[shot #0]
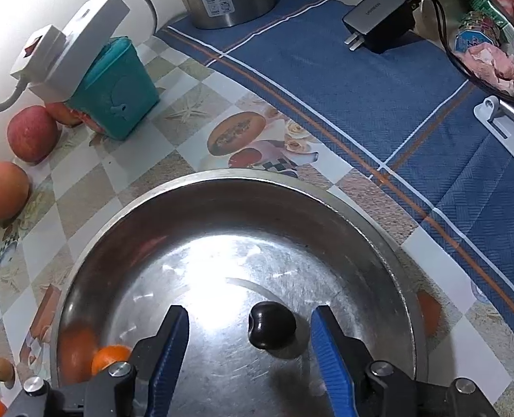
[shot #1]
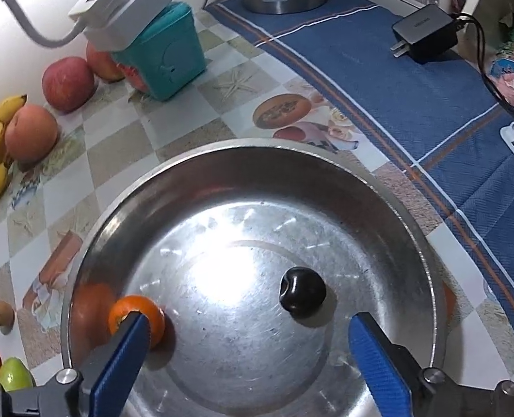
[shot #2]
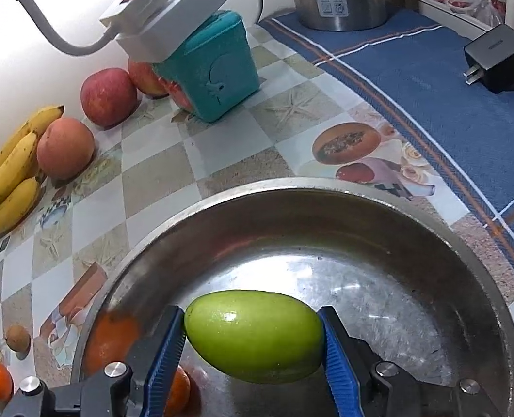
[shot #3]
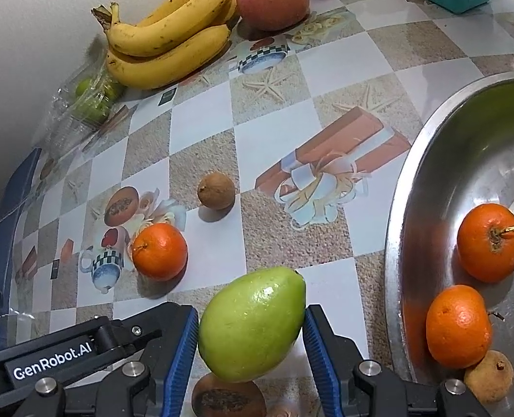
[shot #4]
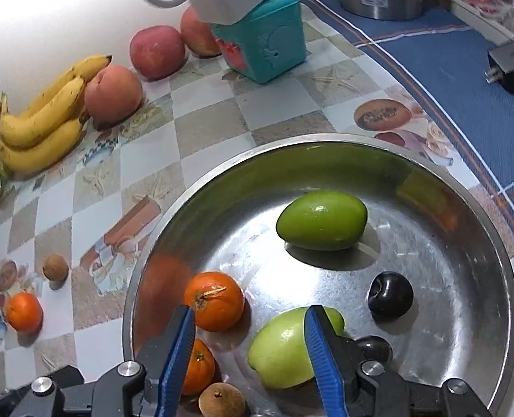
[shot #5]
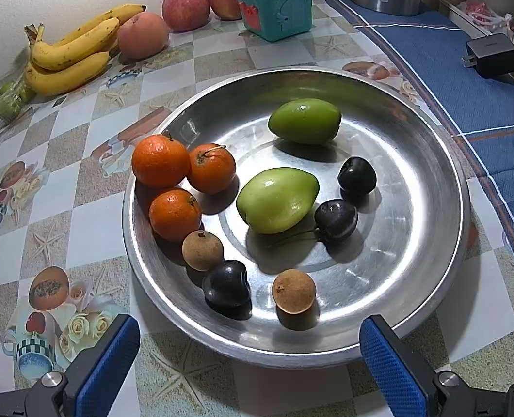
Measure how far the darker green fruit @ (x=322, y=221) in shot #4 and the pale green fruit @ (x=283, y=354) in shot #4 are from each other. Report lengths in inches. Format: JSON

{"estimate_in": 3.0}

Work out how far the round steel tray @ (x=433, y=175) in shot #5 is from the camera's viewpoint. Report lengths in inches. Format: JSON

{"estimate_in": 7.4}

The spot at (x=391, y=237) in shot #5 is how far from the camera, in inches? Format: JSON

{"estimate_in": 7.3}

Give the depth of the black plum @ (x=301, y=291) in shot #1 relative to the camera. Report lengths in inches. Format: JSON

{"estimate_in": 6.2}

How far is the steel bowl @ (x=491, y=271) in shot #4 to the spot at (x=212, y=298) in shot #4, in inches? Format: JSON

{"estimate_in": 6.4}

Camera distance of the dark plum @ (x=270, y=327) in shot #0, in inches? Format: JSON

{"estimate_in": 5.8}

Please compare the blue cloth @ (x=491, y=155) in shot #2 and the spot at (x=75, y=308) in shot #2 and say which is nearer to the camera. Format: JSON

{"estimate": "blue cloth @ (x=491, y=155) in shot #2"}

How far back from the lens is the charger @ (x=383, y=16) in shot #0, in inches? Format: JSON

{"estimate_in": 8.9}

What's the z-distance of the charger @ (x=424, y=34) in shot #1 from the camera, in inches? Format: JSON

{"estimate_in": 9.1}

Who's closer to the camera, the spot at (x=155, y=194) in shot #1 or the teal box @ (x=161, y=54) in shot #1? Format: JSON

{"estimate": "spot at (x=155, y=194) in shot #1"}

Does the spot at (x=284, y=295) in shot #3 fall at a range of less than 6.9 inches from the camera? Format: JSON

{"estimate": true}

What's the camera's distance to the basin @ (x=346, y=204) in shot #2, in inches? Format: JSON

{"estimate_in": 5.9}

